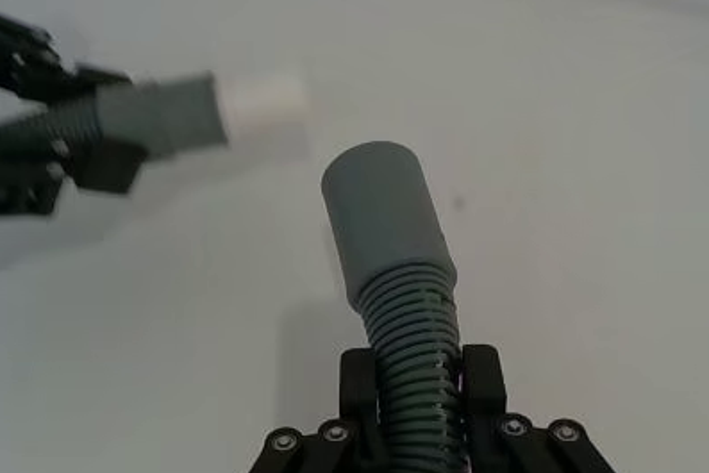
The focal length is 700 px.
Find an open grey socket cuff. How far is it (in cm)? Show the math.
Pixel: (384, 211)
Opposite edges: (334, 236), (435, 207)
Span in pixels = sqrt((435 - 334)**2 + (236 - 207)**2) = 105 px
Actual span ~ 2.8 cm
Depth = focal length * actual span / span in pixels = 700 * 2.8 / 105 = 18.7 cm
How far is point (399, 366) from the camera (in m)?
0.168
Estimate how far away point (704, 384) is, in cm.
21.0
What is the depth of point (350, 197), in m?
0.188
